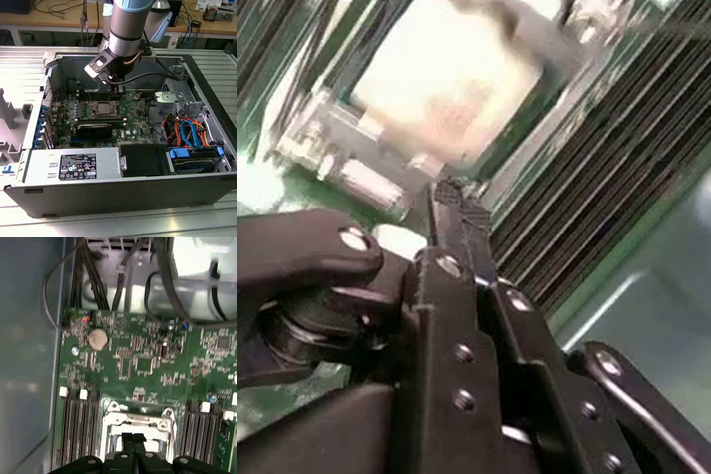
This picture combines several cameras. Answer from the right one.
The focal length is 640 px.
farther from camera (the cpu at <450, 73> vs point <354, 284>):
cpu at <450, 73>
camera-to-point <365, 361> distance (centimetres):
11.6
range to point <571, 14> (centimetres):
18.1
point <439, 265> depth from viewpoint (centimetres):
12.5
